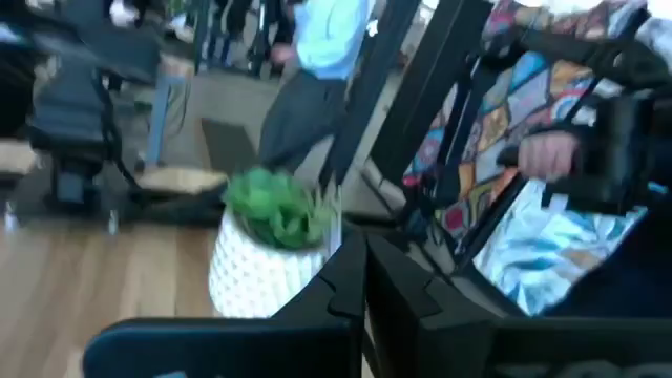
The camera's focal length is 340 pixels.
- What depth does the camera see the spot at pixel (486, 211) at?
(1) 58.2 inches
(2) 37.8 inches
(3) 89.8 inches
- 3
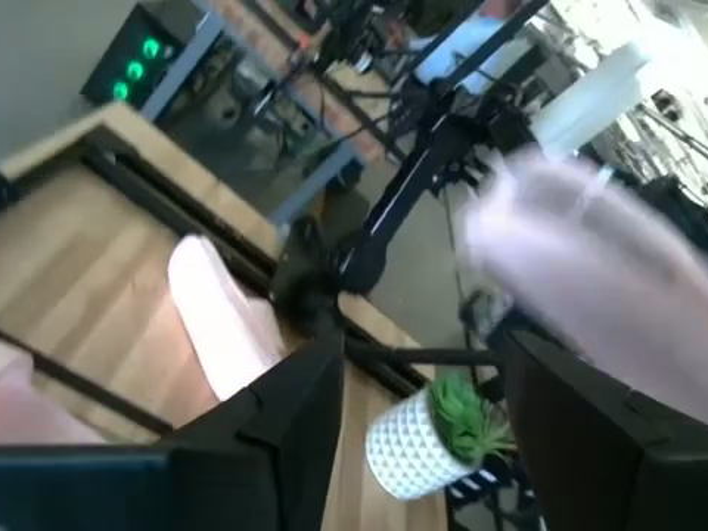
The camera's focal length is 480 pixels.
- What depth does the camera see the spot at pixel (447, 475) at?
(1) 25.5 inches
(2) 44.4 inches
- 1
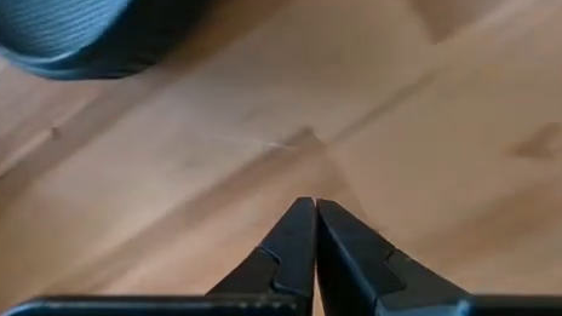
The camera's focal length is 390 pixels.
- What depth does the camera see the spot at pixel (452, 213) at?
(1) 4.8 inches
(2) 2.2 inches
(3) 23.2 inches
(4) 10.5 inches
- 1
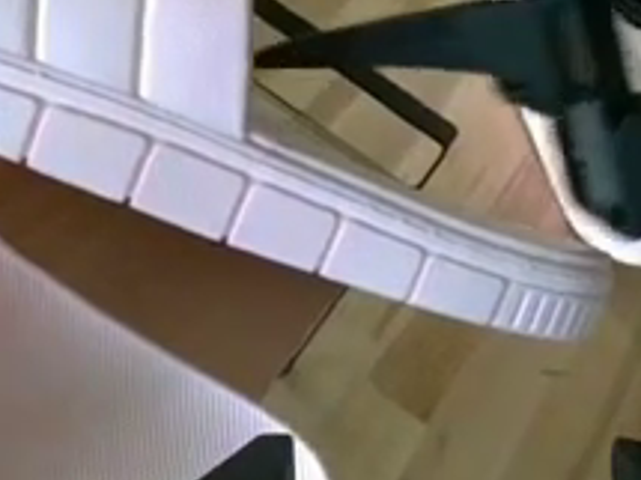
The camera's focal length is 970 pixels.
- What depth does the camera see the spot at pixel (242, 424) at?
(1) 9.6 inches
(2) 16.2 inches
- 1
